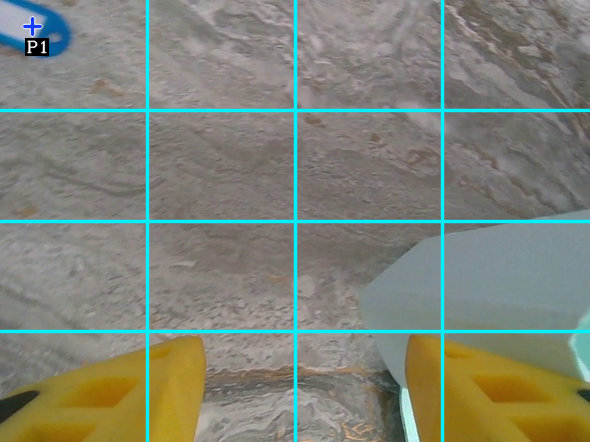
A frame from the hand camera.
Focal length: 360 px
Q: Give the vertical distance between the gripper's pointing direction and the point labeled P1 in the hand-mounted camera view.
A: up: 8.1 cm
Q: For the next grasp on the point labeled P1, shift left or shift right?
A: left
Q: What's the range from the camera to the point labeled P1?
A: approximately 15.7 cm
